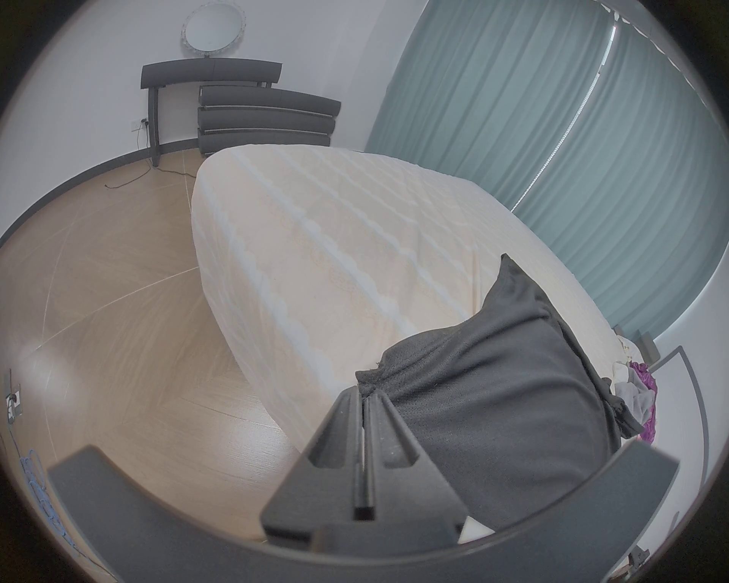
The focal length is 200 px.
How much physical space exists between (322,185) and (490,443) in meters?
0.355

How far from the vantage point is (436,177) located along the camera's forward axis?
0.656 meters

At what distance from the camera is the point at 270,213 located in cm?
20.0

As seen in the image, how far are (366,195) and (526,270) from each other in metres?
0.403

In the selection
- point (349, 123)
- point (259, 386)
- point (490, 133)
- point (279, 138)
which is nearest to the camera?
point (259, 386)

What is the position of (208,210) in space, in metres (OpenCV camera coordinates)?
(-0.216, -0.113, 0.217)

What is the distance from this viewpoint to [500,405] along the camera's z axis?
0.422 feet

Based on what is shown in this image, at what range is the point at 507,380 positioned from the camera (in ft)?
0.465

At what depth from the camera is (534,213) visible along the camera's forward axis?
3.644 ft

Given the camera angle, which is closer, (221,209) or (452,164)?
(221,209)

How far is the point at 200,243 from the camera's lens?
0.286 metres

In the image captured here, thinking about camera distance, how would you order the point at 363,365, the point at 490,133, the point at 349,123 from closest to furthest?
the point at 363,365 < the point at 490,133 < the point at 349,123

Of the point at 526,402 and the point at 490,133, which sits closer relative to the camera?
the point at 526,402

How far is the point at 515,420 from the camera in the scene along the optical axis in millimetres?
125

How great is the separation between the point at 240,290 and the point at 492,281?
329 millimetres

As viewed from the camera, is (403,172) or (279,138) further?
(279,138)

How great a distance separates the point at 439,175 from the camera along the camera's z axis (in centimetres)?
71.7

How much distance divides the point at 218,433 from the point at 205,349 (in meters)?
0.223

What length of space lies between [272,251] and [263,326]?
0.229ft

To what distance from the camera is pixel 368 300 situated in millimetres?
167

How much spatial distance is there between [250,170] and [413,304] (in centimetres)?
29.8

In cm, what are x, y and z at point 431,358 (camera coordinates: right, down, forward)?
(4.6, 4.6, 12.8)

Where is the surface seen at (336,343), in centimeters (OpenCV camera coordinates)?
(-2.0, 3.8, 13.9)
